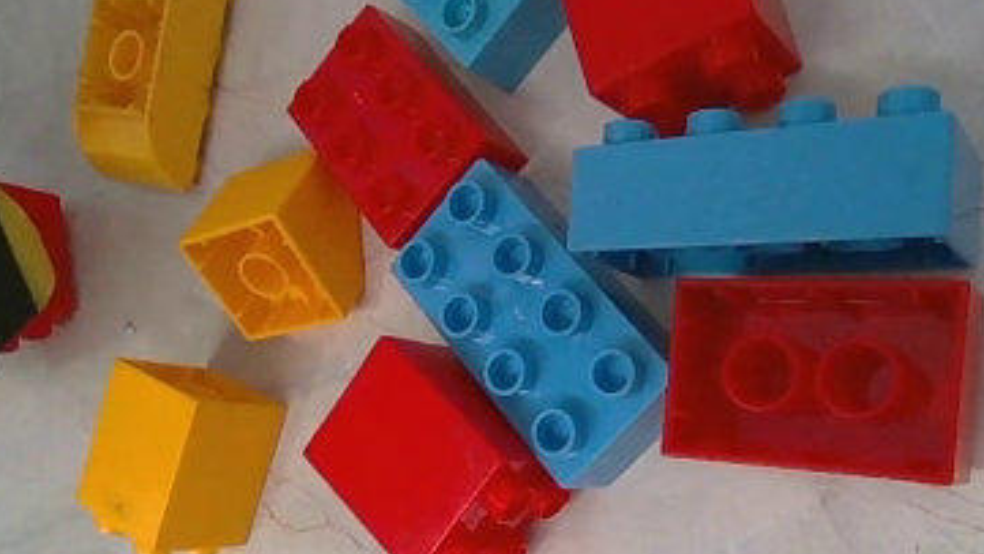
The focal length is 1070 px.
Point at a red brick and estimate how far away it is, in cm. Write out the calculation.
Pixel: (437, 451)
Opposite edges: (365, 525), (496, 409)
Size in the image = sqrt((496 - 365)**2 + (525 - 409)**2) = 175 px
Physical size ~ 3.5 cm
Distance = focal length * physical size / size in the image = 1070 * 3.5 / 175 = 21.4 cm
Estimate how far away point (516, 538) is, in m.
0.23
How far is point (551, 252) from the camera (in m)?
0.21
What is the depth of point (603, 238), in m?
0.19
